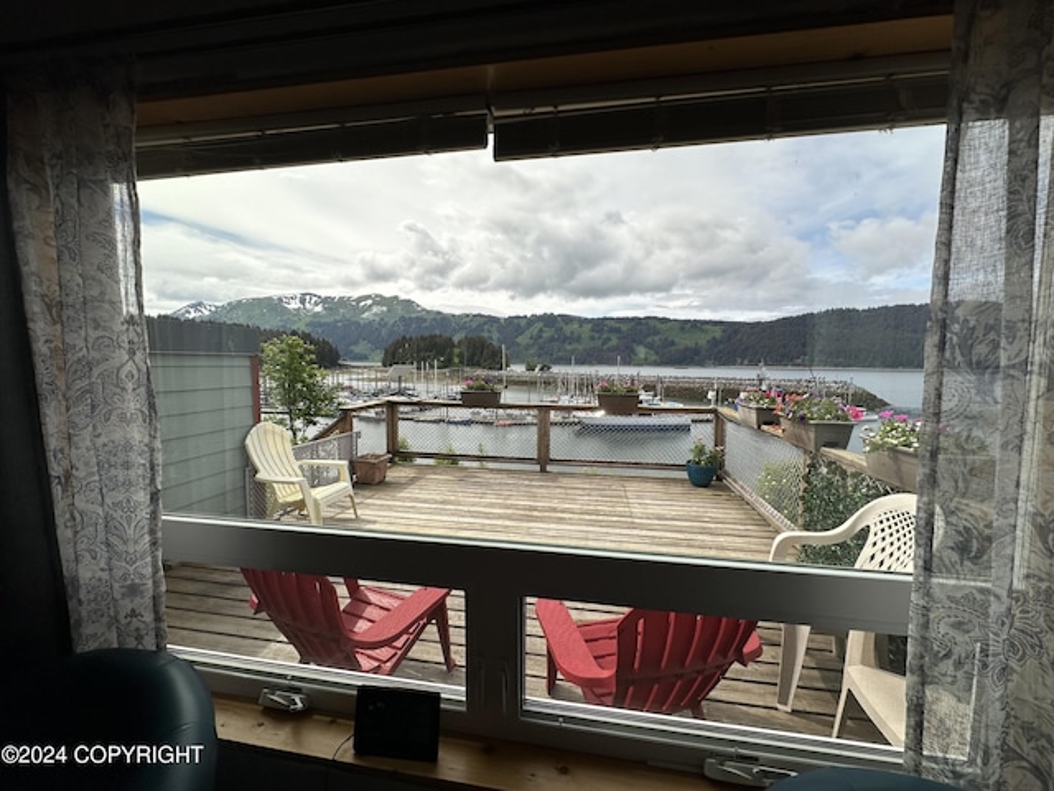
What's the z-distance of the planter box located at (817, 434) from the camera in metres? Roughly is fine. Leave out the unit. 3.4
